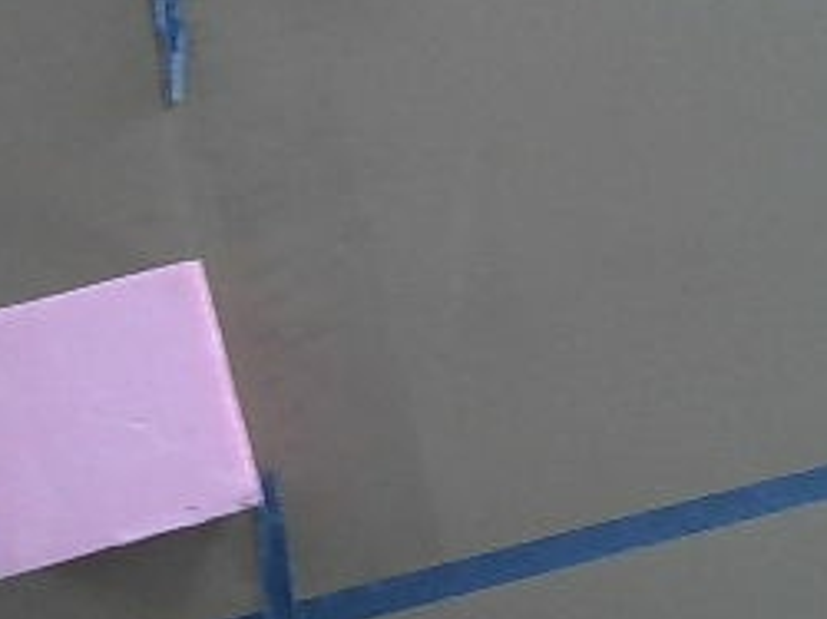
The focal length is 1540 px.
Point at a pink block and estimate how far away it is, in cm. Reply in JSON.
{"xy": [94, 405], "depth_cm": 35.2}
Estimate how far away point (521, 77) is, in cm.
44.5
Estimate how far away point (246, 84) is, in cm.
42.7
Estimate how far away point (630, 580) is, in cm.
43.6
